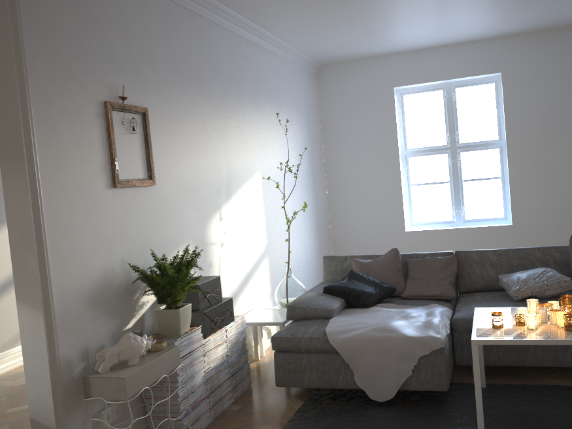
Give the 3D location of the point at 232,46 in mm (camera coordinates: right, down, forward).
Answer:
(-442, -1385, 4797)

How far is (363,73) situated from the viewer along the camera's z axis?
6920 millimetres

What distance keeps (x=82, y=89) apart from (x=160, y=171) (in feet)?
2.57

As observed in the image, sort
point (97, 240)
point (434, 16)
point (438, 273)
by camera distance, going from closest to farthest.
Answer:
point (97, 240) < point (438, 273) < point (434, 16)

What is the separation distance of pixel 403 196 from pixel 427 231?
51cm

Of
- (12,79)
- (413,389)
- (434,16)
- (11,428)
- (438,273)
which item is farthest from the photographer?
(434,16)

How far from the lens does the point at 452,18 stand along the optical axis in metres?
5.42

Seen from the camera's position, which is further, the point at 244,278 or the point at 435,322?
the point at 244,278

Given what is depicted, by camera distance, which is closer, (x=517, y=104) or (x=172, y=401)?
(x=172, y=401)

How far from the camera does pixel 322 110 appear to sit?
7.12m

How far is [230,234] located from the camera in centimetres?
451

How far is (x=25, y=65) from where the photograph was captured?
8.60 feet

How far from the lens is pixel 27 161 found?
2.62 meters

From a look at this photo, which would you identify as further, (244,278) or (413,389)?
(244,278)

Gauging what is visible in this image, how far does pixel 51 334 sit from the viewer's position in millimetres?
2665

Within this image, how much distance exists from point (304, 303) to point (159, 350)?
1.27 m

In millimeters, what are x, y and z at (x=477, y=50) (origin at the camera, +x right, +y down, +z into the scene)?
(2156, -1850, 6470)

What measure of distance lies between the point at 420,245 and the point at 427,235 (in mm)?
146

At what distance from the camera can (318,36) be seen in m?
5.65

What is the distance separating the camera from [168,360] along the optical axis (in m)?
3.00

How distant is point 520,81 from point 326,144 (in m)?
2.32

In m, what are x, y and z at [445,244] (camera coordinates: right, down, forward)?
(1.87, 0.36, 6.76)

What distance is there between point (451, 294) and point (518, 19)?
3.10m
